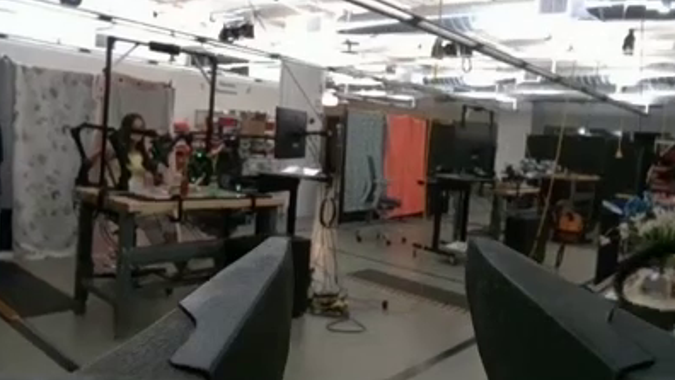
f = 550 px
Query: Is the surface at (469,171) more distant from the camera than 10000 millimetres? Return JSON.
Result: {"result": false}
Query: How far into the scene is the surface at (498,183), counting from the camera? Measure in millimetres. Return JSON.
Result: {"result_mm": 5200}
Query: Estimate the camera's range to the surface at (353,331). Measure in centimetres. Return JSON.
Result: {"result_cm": 358.8}
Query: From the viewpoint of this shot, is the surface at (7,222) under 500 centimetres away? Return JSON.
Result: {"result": true}
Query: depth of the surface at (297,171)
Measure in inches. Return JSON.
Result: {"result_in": 160.7}
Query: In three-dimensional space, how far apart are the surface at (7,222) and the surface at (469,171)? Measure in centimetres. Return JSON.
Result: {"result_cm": 399.4}
